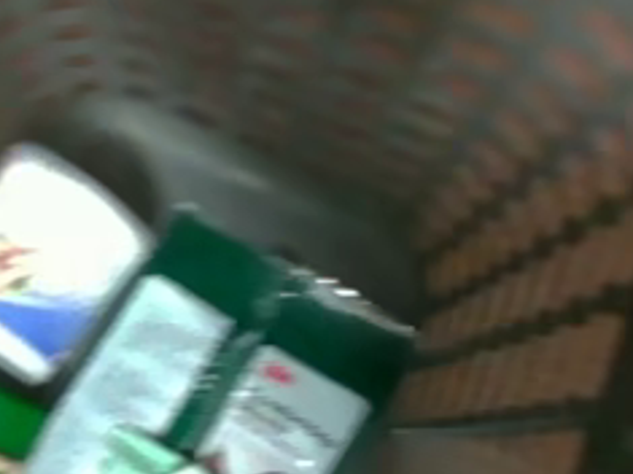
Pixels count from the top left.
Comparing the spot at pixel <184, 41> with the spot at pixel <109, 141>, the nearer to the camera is the spot at pixel <184, 41>.
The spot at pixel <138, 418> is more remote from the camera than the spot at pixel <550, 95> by ten centimetres.
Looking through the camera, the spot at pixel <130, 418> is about forty-two centimetres away.
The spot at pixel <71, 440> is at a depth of forty-one centimetres.
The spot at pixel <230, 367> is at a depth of forty-three centimetres.
